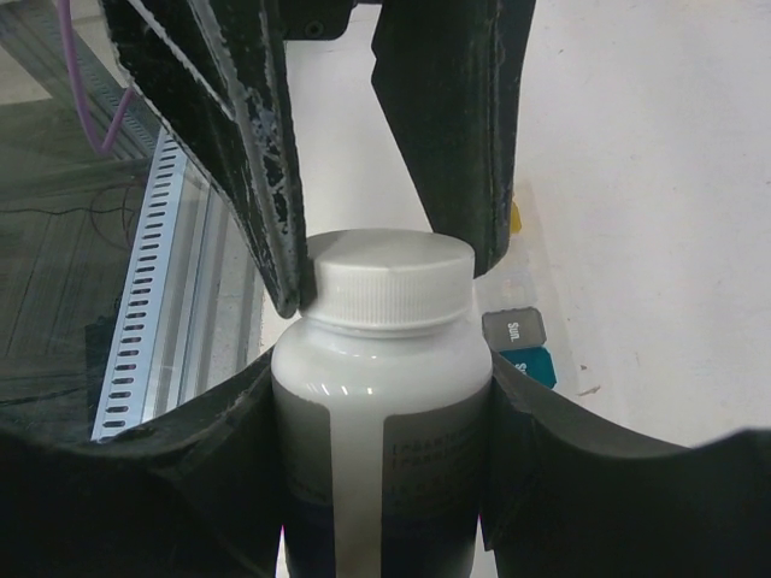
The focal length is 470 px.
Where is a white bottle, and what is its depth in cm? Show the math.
Location: (383, 366)
Opposite edges: (276, 403), (486, 403)
Size in pixels = 486 − 276 = 210 px
True size ≈ 4.7 cm
Distance from the camera = focal length × true size / size in pixels = 470 × 4.7 / 210 = 10.5 cm
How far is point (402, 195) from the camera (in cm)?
39.8
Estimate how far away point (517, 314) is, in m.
0.31
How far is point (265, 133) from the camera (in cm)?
7.8
